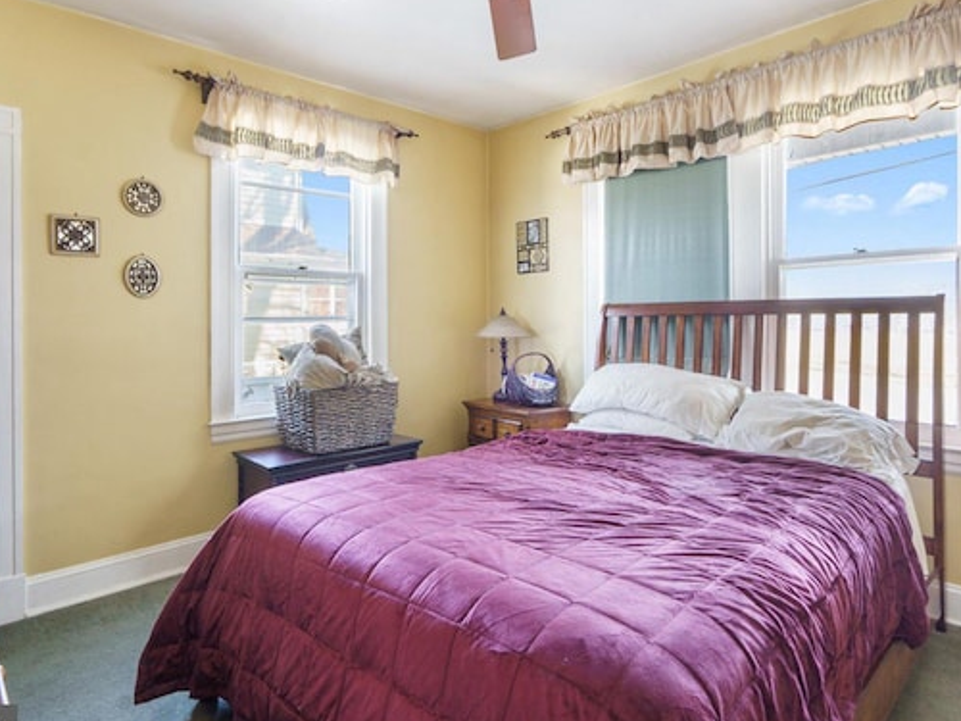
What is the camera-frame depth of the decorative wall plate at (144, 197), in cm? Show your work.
Edges: (120, 197), (163, 197)
True size across the view ≈ 20.4 cm
Size in the image = 163 - 120 = 43 px
Focal length ≈ 600 px
Depth = focal length × true size / size in the image = 600 × 20.4 / 43 = 284.7 cm
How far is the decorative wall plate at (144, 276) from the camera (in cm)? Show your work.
Edges: (141, 253), (141, 298)
True size across the view ≈ 21.2 cm
Size in the image = 298 - 253 = 45 px
Depth = focal length × true size / size in the image = 600 × 21.2 / 45 = 282.7 cm
